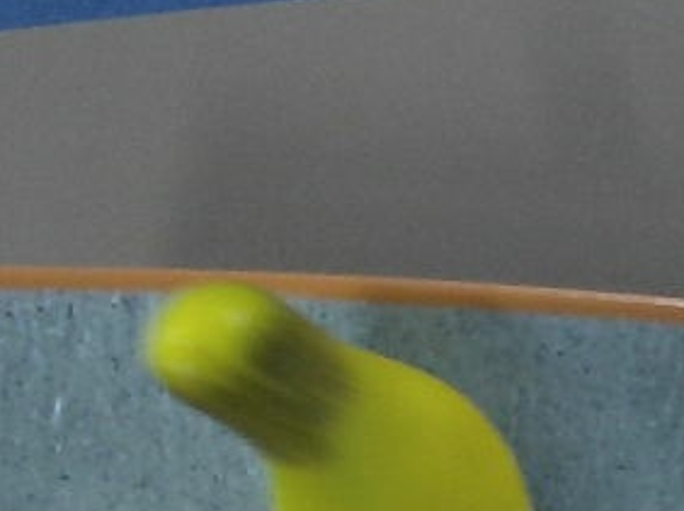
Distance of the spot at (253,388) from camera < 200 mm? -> Yep.
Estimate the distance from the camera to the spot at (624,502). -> Approx. 186 mm.
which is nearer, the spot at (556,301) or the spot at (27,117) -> The spot at (556,301).
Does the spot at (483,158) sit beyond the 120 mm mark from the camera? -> Yep.
